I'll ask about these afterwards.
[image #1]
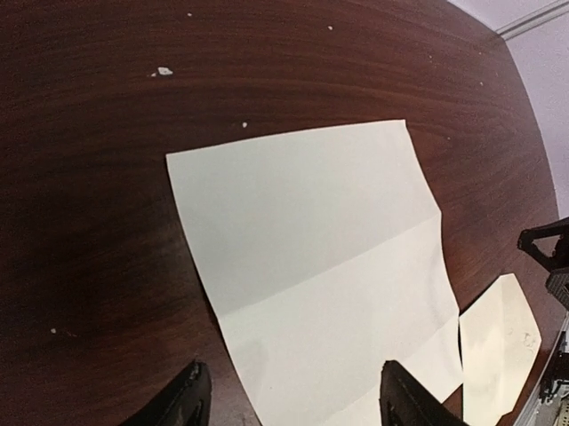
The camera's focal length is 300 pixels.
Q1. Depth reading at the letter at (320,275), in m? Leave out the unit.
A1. 0.169

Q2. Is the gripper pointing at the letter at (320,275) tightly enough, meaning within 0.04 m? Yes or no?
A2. Yes

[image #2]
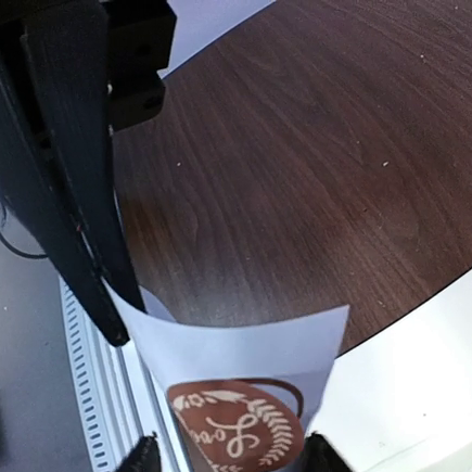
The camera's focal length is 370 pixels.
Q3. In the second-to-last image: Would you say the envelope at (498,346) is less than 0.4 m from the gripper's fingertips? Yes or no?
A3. Yes

